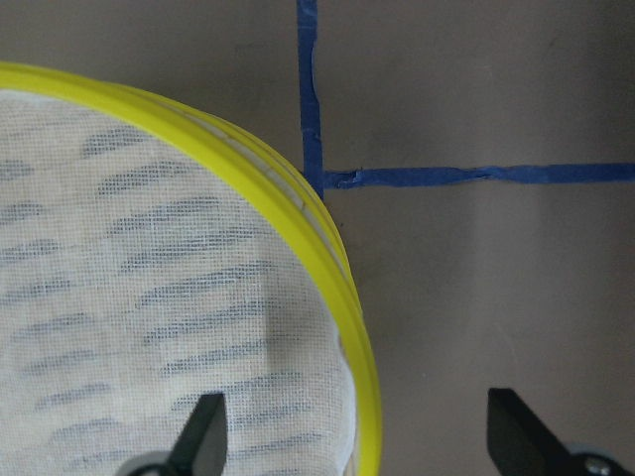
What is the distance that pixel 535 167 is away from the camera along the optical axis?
0.799 feet

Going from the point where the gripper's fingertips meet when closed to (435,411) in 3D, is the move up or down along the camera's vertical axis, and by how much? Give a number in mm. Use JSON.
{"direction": "down", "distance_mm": 43}

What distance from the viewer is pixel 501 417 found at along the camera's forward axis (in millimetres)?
135

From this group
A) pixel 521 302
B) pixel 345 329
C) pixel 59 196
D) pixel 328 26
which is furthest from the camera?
pixel 521 302

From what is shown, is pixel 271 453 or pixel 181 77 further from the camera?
pixel 181 77

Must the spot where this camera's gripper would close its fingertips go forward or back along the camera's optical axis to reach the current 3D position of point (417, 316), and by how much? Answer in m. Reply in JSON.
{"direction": "forward", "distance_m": 0.098}

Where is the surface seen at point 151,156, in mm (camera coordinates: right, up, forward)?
(-57, 28, 155)

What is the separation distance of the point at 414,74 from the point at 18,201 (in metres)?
0.185

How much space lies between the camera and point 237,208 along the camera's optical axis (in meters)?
0.159

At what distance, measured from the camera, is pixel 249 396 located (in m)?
0.174

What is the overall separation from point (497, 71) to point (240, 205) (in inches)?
6.25

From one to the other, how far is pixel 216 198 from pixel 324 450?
99 mm

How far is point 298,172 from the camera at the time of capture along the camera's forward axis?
0.237 m

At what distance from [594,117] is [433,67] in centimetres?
8.9

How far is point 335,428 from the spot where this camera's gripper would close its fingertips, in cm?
1.4

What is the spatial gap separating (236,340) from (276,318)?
0.058 ft

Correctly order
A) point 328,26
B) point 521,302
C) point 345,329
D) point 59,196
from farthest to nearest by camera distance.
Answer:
point 521,302, point 328,26, point 59,196, point 345,329

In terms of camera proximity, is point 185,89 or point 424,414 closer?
point 185,89

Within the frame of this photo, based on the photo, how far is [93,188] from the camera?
6.32 inches

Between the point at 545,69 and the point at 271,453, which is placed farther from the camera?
the point at 545,69

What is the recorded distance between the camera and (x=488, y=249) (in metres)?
0.251

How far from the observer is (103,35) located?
0.759 feet

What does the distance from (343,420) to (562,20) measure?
0.219 meters

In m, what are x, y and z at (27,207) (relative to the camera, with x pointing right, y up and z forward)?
(-0.103, 0.011, 0.162)

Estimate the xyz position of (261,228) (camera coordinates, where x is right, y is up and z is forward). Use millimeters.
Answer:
(-20, 3, 159)

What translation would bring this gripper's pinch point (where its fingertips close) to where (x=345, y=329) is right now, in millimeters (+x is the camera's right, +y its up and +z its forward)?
(-4, 31, -27)

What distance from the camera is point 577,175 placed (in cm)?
24.4
